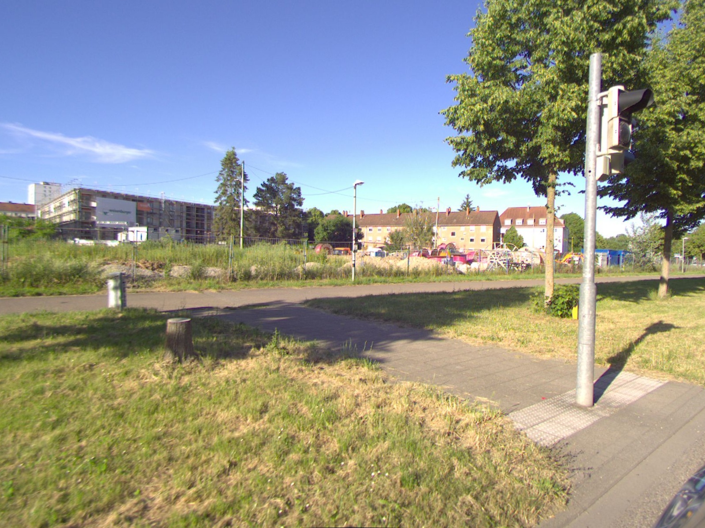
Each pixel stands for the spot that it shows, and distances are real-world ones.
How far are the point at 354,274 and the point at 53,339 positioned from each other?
1598cm

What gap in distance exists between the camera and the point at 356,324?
876 cm

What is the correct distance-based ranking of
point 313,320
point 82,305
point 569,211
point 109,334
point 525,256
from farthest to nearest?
point 525,256
point 569,211
point 82,305
point 313,320
point 109,334

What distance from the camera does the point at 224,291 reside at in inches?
578

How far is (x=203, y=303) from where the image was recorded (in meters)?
11.7

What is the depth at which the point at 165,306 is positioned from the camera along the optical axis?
11.0m

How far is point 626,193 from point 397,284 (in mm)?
11310

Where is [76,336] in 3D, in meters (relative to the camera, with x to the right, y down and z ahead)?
(-4.33, 1.09, 6.88)

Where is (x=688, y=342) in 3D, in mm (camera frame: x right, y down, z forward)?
(5563, 1255, 7223)

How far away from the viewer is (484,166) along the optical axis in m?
12.1

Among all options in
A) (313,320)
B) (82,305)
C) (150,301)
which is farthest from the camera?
(150,301)

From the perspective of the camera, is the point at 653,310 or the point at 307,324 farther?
the point at 653,310

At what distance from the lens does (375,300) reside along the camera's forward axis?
12.6 metres

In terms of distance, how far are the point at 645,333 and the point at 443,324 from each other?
12.4 ft

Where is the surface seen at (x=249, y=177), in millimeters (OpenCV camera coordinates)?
(-18530, -14985, 78853)

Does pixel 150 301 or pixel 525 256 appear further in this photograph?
pixel 525 256

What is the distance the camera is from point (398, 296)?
536 inches

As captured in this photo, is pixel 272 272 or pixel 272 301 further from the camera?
pixel 272 272

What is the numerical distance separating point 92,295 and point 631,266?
49.2 m

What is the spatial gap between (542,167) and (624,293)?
1042 centimetres

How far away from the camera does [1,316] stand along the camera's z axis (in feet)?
26.5

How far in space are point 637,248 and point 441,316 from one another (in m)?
47.6

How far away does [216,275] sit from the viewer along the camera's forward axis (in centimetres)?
1711
